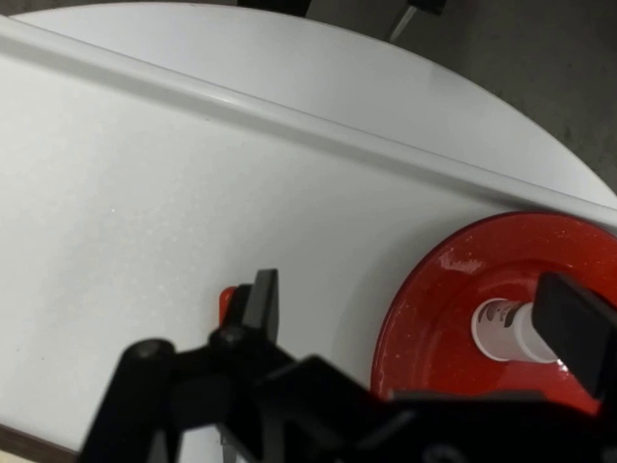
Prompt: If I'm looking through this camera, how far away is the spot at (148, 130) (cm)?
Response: About 31.8 centimetres

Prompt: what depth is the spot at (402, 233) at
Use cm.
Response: About 34.2 centimetres

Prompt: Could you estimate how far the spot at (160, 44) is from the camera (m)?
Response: About 0.327 metres

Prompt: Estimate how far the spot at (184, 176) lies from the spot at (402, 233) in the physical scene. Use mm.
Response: About 158 millimetres

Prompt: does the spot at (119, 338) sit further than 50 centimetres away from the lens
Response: Nope

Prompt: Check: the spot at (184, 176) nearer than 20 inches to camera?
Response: Yep

